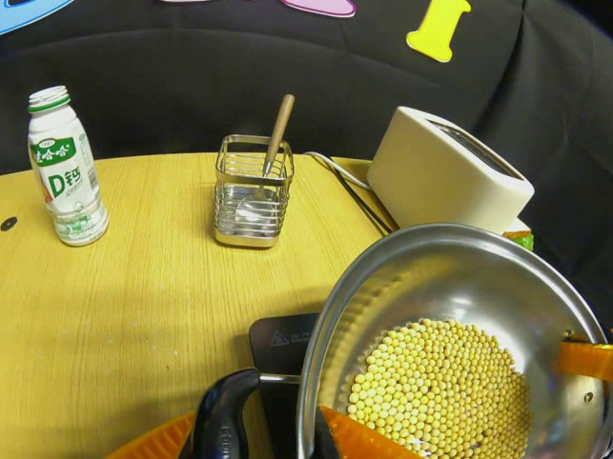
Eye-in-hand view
The black handle at (227,449) lies at roughly 3 inches from the camera.
The distance between the camera and the milk bottle at (65,169) comes out to 9 inches.
Between the point at (263,77) and the black induction cooktop at (278,337), the lens is nearest to the black induction cooktop at (278,337).
distance from the black induction cooktop at (278,337) to the point at (418,353) is roughly 4 inches
Seen from the camera, the steel pot at (467,289) lies at a depth of 9 inches.
Comparing the point at (32,249) and the point at (312,64), the smaller distance from the camera belongs to the point at (32,249).
In the depth comparison of the point at (219,194) and the point at (396,289), the closer one is the point at (396,289).
